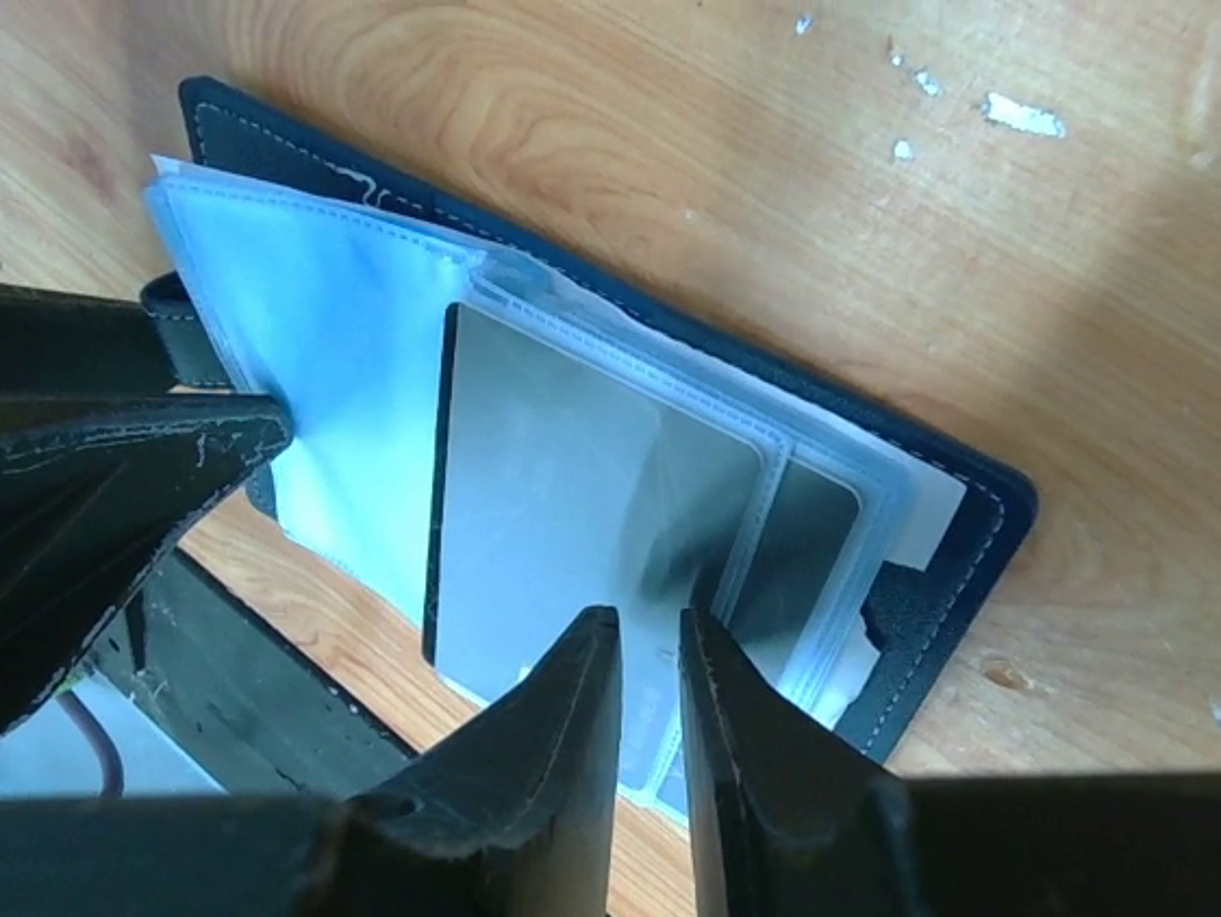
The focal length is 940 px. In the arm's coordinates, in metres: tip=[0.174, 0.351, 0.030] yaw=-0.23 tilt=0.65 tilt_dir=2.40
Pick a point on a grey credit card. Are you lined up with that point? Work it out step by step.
Grey credit card: pixel (594, 483)
Spot straight below the gripper: (650, 602)
Error right in the picture ≈ -0.010 m
Error up in the picture ≈ 0.019 m
Picture right, in the arm's axes = (cos(yaw), sin(yaw)) = (cos(-0.23), sin(-0.23)) = (0.974, -0.228)
Picture up, in the arm's axes = (-sin(yaw), cos(yaw)) = (0.228, 0.974)
Move = error right × picture right + error up × picture up = -0.010 × (0.974, -0.228) + 0.019 × (0.228, 0.974) = (-0.005, 0.021) m
New position = tip + move = (0.174, 0.351) + (-0.005, 0.021) = (0.169, 0.372) m
Distance to move = √((-0.005)² + 0.021²) = 0.022 m
Lined up (within 0.02 m)? 0.022 ≥ 0.02, so no
